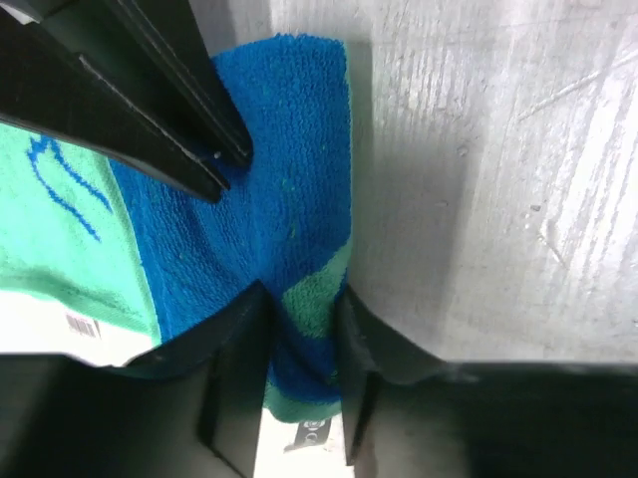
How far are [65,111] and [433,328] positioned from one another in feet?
0.425

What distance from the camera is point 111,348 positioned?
0.771ft

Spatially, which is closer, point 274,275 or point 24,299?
point 274,275

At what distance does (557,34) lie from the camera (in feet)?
0.324

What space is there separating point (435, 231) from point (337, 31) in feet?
0.231

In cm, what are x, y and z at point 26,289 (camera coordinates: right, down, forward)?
(-17.0, 2.7, 22.6)

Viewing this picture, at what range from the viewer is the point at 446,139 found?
119mm

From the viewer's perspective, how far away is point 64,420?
3.2 cm

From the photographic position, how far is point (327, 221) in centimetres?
12.1

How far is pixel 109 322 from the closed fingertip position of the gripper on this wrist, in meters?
0.124

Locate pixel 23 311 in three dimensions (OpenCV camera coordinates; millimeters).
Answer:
(-198, 46, 261)

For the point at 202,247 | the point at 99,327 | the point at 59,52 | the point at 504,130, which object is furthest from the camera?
the point at 99,327

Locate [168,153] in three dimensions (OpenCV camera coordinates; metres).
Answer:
(-0.041, -0.025, 0.109)

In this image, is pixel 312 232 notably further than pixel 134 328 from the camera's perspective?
No

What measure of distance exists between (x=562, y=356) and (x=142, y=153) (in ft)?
0.472

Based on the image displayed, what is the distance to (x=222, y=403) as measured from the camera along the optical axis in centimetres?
7.0

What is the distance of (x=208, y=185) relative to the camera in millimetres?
122

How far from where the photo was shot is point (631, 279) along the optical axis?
112 mm

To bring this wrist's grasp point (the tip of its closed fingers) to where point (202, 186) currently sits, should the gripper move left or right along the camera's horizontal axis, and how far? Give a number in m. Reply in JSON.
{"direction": "left", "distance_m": 0.030}

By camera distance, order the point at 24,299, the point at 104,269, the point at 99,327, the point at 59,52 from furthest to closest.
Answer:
the point at 24,299 → the point at 99,327 → the point at 104,269 → the point at 59,52

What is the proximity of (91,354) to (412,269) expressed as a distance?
21.6 centimetres

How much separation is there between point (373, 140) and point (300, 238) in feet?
0.132

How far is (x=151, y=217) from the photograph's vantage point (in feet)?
0.478

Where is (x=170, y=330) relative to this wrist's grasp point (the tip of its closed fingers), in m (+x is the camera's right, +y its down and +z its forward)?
(-0.054, 0.018, 0.009)

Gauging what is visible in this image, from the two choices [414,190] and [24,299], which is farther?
[24,299]

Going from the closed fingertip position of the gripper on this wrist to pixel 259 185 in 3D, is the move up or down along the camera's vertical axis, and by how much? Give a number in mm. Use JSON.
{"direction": "up", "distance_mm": 35}

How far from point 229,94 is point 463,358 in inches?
4.81
